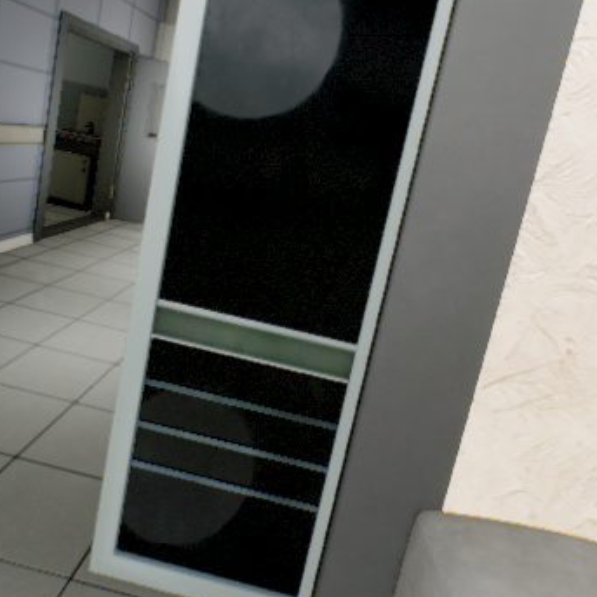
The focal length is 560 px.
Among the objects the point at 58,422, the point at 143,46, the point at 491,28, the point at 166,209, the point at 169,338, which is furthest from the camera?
the point at 143,46

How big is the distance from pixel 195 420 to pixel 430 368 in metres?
0.75

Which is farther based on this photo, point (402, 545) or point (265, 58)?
point (402, 545)

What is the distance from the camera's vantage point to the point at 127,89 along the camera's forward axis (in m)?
6.50

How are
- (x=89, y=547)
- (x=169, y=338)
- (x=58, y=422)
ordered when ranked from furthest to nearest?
(x=58, y=422) → (x=89, y=547) → (x=169, y=338)

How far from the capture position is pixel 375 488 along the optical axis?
5.60 feet

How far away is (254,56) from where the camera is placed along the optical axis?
1.50 m

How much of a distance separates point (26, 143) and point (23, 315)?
1.85m

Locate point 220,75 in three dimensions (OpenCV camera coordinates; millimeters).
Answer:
(-224, -643, 1522)

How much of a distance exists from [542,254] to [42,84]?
4797 millimetres

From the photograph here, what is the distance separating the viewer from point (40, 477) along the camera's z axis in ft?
7.67

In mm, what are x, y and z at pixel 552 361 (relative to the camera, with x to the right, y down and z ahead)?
(703, 161, 1582)

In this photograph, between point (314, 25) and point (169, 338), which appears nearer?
point (314, 25)

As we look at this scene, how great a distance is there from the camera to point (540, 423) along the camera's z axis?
1.64 meters

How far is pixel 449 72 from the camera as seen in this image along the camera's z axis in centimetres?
137

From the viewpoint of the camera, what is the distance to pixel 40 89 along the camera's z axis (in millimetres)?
4800

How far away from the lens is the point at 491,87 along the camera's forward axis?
1369 mm

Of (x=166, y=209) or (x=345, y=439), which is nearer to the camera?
(x=166, y=209)

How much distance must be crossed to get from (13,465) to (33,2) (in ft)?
12.6

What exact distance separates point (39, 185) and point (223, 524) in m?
4.36

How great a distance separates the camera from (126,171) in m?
6.78

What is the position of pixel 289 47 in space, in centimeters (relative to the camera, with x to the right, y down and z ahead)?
(-2, -71, 148)

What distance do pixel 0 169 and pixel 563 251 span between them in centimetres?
456
